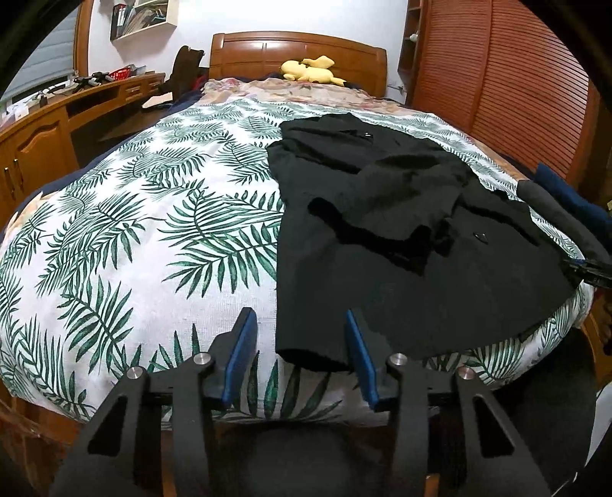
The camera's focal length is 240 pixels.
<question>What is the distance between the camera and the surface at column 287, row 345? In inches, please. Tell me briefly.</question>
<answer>That's 3.8 in.</answer>
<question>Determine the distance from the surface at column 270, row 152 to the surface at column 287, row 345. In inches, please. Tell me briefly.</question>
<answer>Just about 12.1 in.</answer>
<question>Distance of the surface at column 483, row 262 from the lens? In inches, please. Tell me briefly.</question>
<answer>I'd estimate 7.2 in.</answer>
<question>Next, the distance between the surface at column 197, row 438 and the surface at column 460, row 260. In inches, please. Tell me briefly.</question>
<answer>My estimate is 8.8 in.</answer>
